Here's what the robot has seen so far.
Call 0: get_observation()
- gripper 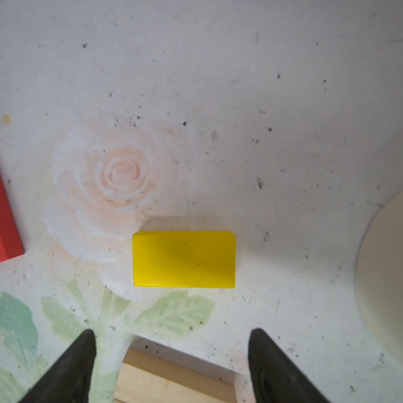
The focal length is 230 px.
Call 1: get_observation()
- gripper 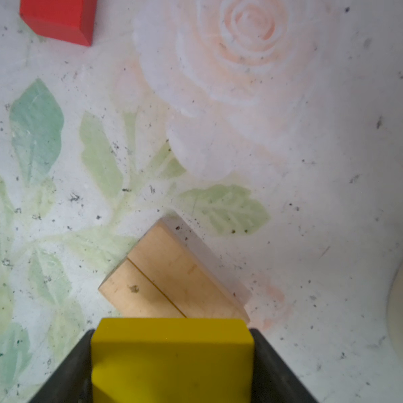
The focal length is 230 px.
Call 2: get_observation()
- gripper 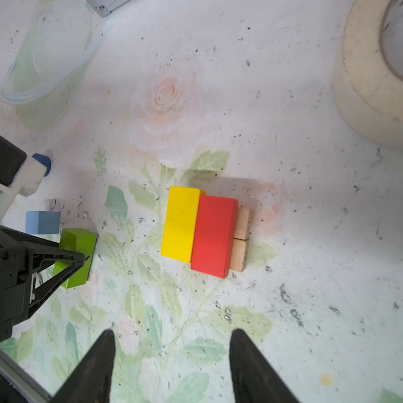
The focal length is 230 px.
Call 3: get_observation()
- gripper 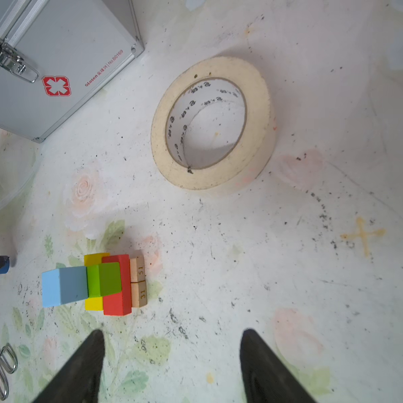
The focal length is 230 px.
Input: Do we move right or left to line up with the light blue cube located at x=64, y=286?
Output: left
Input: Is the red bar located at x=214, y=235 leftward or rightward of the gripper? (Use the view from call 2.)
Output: right
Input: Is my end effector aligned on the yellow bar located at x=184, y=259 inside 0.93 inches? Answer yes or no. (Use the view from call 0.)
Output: yes
